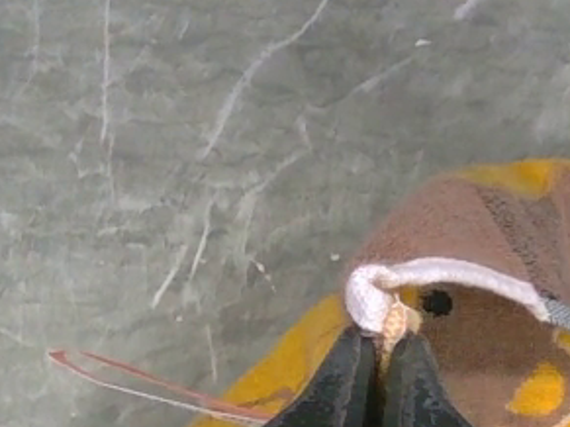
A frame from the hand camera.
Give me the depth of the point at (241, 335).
307 millimetres

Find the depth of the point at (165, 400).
307 millimetres

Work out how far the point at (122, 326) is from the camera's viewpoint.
306 millimetres

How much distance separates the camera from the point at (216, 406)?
307 millimetres

